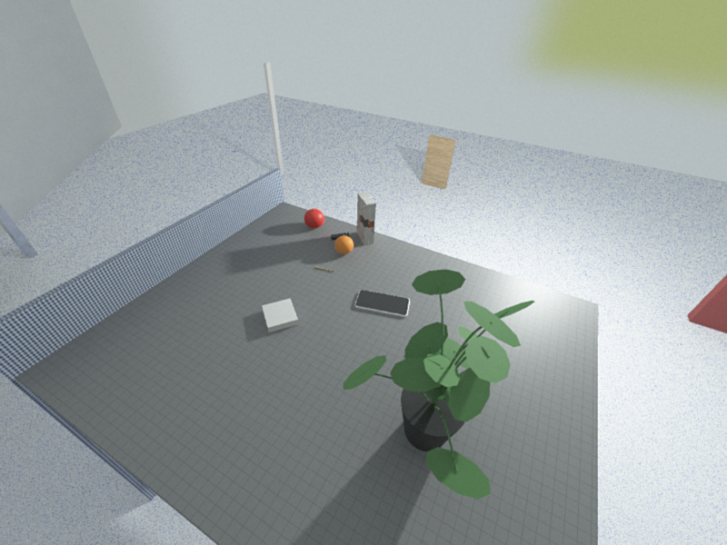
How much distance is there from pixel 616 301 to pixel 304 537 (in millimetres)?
2574

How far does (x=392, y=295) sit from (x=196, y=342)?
0.56 metres

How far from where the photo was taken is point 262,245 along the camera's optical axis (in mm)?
1225

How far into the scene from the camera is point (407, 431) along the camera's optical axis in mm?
684

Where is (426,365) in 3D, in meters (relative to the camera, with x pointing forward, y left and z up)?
(0.561, -0.105, -0.155)

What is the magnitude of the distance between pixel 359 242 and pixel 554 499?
0.91m

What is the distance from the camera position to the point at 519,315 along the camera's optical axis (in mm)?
1006

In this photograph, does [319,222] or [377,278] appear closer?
[377,278]

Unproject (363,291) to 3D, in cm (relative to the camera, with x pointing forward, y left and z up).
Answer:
(105.1, 0.1, -5.8)

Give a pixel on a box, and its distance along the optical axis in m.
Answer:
(365,217), 1.173 m

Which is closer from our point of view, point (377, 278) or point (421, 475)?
point (421, 475)

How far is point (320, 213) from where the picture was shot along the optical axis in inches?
50.73

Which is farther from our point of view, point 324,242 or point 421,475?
point 324,242

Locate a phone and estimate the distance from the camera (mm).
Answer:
(383, 302), 1015 mm

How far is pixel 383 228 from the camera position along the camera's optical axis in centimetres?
294.4

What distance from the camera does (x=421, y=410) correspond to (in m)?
0.65

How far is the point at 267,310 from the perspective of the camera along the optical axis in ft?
3.15

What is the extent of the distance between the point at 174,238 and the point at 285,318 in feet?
1.50
